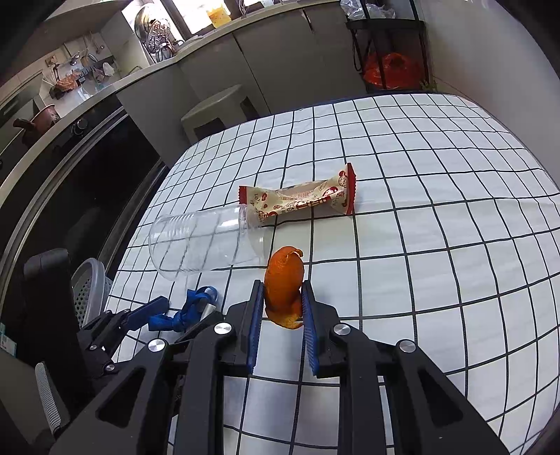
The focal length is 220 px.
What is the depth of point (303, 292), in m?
0.11
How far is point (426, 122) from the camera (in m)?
0.23
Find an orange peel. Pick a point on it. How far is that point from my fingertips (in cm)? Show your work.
Where the fingertips would meet: at (282, 298), depth: about 12.9 cm
Orange peel: at (284, 284), depth: about 11.3 cm
Ahead = object depth - fingertip depth = 11.3 - 12.9 = -1.6 cm
Right of the fingertips: about 0.1 cm
Down from the fingertips: about -1.2 cm
Straight-line distance = sqrt(ahead^2 + right^2 + down^2) = sqrt((-1.6)^2 + 0.1^2 + (-1.2)^2) = 2.0 cm
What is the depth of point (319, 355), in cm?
6.8
